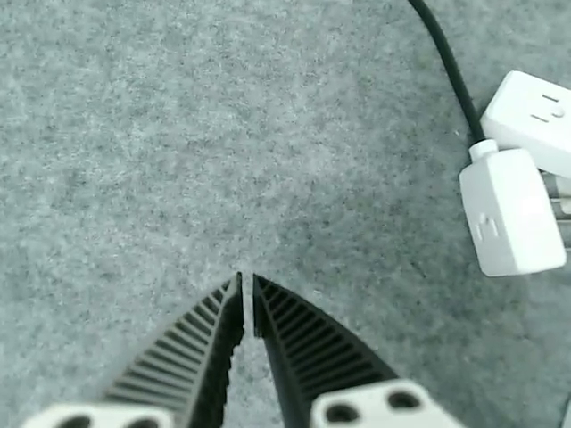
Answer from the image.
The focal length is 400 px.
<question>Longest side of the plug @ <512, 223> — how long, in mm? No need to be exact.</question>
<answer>roughly 55 mm</answer>
